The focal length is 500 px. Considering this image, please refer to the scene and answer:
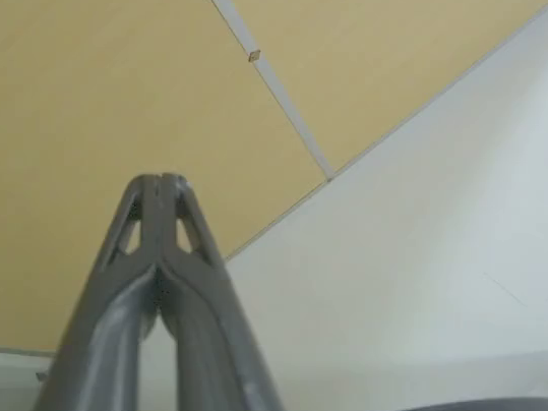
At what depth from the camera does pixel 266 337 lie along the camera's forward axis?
110.4 cm

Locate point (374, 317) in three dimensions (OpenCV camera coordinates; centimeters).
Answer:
(18.8, 21.8, 105.6)

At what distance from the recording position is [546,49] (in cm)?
109.1

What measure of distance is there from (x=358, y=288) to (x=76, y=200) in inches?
24.42

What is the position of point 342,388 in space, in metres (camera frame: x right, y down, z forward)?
(0.123, 0.351, 1.038)

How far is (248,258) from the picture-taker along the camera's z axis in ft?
3.831

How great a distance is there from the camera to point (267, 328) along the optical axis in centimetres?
110.9

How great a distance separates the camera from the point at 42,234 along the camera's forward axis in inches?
27.39

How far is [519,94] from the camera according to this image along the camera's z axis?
108.7 centimetres

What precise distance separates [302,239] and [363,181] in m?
0.181

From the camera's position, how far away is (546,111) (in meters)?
1.062

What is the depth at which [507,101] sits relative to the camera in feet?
3.573

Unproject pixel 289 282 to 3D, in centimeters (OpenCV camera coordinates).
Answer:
(2.6, 16.6, 112.7)

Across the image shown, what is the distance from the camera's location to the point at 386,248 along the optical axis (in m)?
1.084

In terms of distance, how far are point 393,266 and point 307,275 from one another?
173 mm
